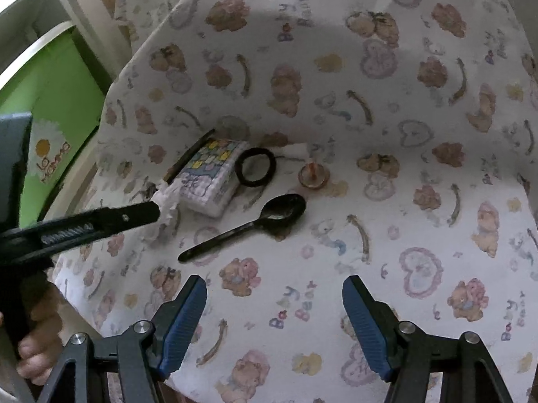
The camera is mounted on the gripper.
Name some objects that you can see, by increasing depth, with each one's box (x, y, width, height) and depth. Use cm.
- black spoon: [178, 193, 128, 70]; 18.1 cm
- small round brown object: [298, 162, 32, 28]; 19.2 cm
- colorful patterned box: [178, 140, 71, 78]; 19.3 cm
- black ring: [235, 147, 42, 40]; 20.7 cm

